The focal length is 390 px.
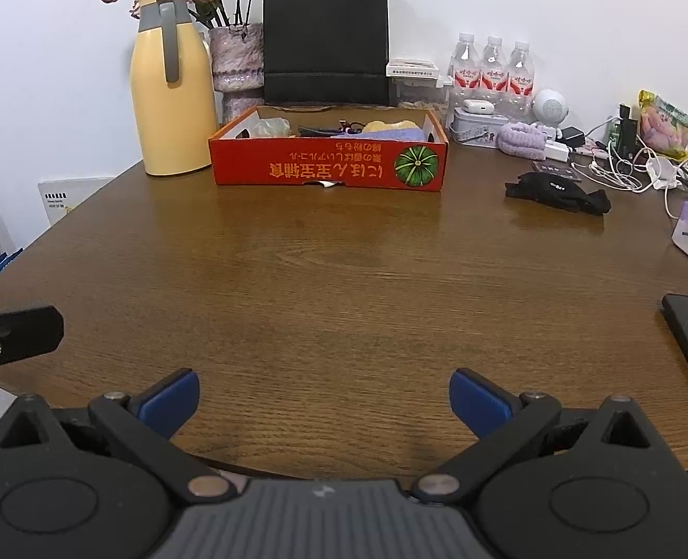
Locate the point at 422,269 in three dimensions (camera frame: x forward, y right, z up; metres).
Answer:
(0.371, 0.075, 0.009)

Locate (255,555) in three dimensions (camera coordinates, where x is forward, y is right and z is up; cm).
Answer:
(4.1, -1.1, -3.6)

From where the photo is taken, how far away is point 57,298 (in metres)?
0.332

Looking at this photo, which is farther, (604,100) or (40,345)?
(604,100)

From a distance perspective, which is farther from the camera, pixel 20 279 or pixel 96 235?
pixel 96 235

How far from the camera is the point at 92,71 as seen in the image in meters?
0.838

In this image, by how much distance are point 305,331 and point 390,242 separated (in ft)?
0.506

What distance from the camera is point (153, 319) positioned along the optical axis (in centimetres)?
31.2

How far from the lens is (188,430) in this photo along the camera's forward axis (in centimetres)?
22.8

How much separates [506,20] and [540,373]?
760mm

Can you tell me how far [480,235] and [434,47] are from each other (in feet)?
1.771

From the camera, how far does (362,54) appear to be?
664 millimetres

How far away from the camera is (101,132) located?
37.47 inches

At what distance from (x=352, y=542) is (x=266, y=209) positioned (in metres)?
0.455

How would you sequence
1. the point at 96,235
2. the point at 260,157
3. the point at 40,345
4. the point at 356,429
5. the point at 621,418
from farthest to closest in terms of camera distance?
1. the point at 260,157
2. the point at 96,235
3. the point at 356,429
4. the point at 40,345
5. the point at 621,418

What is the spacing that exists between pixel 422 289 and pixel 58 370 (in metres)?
0.327

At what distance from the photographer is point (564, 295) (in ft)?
1.113

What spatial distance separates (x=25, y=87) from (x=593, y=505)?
154.3 centimetres

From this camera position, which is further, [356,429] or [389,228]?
[389,228]

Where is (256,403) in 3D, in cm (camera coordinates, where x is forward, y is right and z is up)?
(24.9, -5.8, -8.3)

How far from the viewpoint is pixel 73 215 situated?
48.8 cm

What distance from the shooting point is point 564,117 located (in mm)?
699

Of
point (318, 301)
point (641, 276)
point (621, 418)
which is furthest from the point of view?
point (641, 276)
